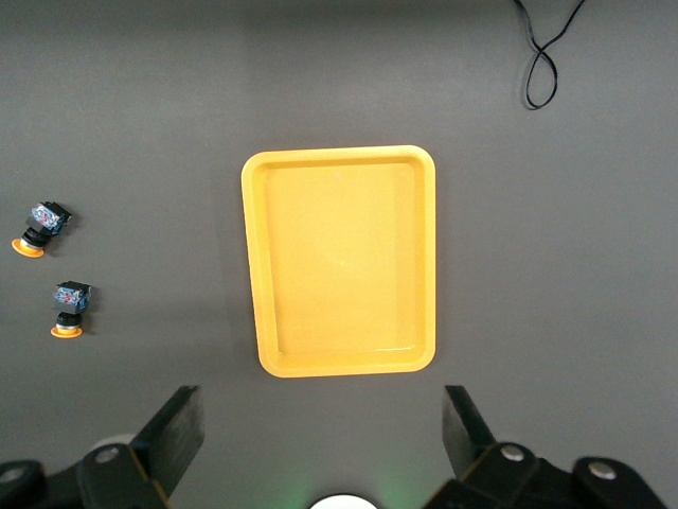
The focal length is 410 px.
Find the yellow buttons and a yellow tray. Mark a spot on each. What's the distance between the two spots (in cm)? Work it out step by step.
Yellow buttons: at (39, 228), depth ~ 57.7 cm
Yellow tray: at (339, 261), depth ~ 61.6 cm
Gap in the image plane ~ 42.8 cm
Depth gap = 61.6 - 57.7 = 3.9 cm
Distance = sqrt(gap in the image plane**2 + depth gap**2) = sqrt(42.8**2 + 3.9**2) = 43.0 cm
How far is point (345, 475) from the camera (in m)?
0.698
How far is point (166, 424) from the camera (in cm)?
12.2
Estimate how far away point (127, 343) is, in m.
0.646
